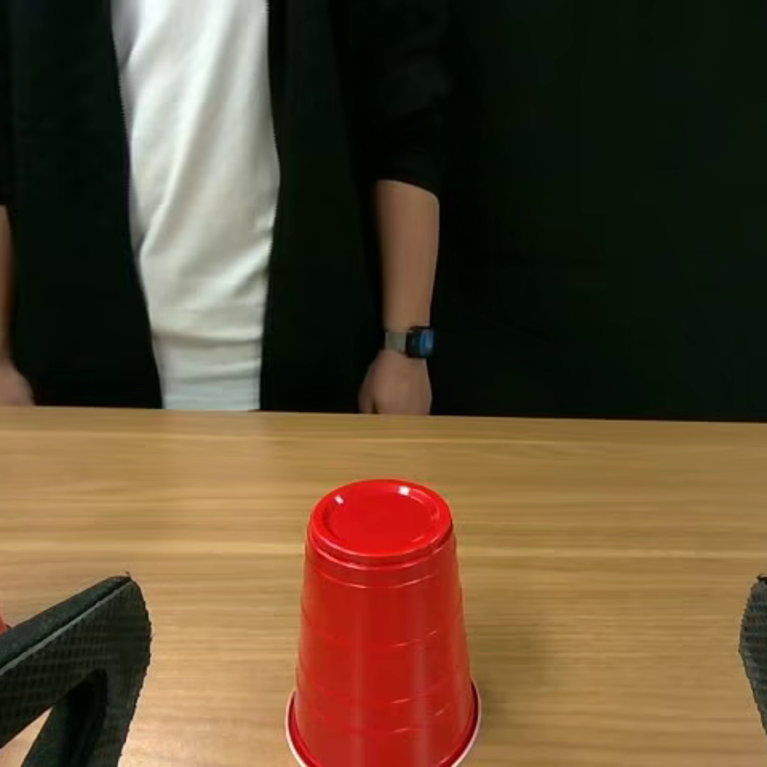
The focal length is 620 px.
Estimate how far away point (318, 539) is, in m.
0.256
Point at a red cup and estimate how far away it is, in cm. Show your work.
Location: (385, 695)
Edge pixels: (302, 623), (464, 623)
Size in the image = 464 - 302 = 162 px
True size ≈ 7.1 cm
Distance from the camera = focal length · true size / size in the image = 620 · 7.1 / 162 = 27.2 cm
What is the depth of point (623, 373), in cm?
97.8
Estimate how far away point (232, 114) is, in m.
0.601
